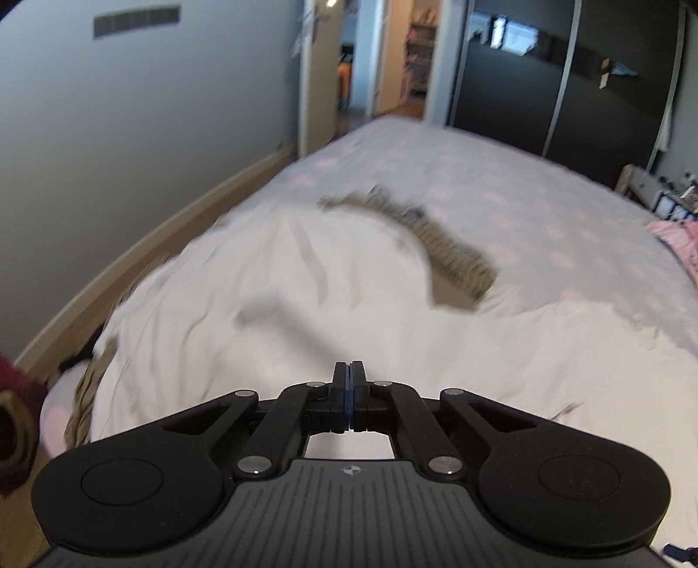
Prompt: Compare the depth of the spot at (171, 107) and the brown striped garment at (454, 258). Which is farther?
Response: The spot at (171, 107) lies farther out.

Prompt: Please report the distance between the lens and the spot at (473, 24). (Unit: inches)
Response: It's about 62.1 in away.

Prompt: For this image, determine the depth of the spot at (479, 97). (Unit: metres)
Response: The camera is 1.931 m from the spot at (479, 97).

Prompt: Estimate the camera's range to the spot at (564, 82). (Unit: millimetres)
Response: Its depth is about 1571 mm.

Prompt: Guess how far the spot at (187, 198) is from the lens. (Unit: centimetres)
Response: It's roughly 139.9 cm from the lens.

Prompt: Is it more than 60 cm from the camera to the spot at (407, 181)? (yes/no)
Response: Yes.

